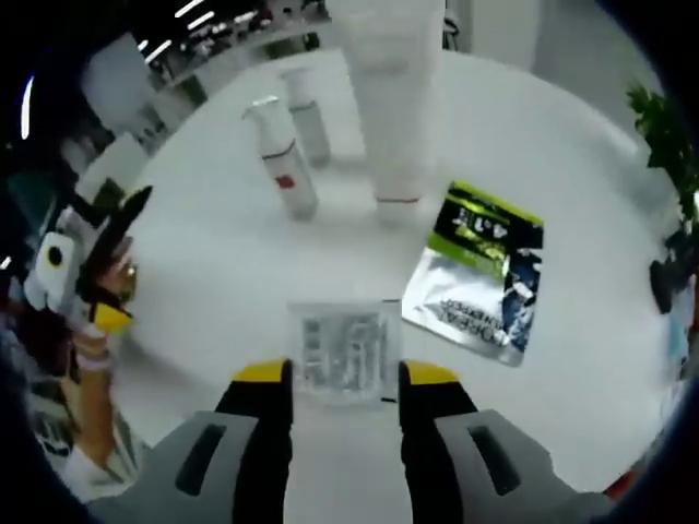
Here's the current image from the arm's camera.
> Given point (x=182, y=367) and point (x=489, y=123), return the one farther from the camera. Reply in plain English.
I'd go with point (x=489, y=123).
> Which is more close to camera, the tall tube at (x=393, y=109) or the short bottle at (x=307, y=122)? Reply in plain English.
the tall tube
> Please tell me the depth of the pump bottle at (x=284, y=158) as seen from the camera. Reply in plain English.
Close to 17.1 cm.
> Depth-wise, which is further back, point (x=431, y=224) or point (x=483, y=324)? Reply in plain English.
The farther one is point (x=431, y=224).
